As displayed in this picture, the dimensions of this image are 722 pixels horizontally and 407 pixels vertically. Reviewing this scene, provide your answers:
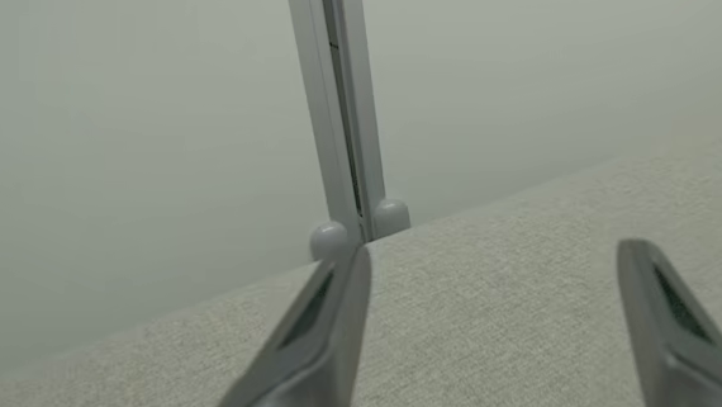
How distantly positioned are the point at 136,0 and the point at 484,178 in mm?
391

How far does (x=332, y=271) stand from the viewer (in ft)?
0.317

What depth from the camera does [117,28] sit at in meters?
0.522

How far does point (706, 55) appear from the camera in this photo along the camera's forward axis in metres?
0.797

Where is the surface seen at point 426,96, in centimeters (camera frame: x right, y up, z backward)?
(7.0, 11.2, -65.7)

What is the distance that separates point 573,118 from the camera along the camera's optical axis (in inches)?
29.35

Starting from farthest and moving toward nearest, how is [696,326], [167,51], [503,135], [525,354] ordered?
1. [503,135]
2. [167,51]
3. [525,354]
4. [696,326]

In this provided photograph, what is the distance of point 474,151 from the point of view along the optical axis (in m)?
0.704

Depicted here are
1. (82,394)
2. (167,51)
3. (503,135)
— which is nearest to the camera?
(82,394)

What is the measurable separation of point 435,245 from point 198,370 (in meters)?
0.127

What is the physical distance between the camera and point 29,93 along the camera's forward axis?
515 millimetres

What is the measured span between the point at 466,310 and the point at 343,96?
39.2 cm

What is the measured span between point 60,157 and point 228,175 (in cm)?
12.7

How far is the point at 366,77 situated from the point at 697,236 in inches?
15.62

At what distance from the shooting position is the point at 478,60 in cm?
66.4

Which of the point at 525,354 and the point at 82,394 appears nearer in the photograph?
the point at 525,354

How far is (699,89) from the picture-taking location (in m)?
0.819

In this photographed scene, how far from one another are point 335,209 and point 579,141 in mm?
330

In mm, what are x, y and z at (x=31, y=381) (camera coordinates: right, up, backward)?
(-135, -75, -294)

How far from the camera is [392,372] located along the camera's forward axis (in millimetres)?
243

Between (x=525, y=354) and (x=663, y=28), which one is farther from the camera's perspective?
(x=663, y=28)

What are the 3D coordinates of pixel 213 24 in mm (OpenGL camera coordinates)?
(-116, 146, -548)

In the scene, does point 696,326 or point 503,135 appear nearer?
point 696,326
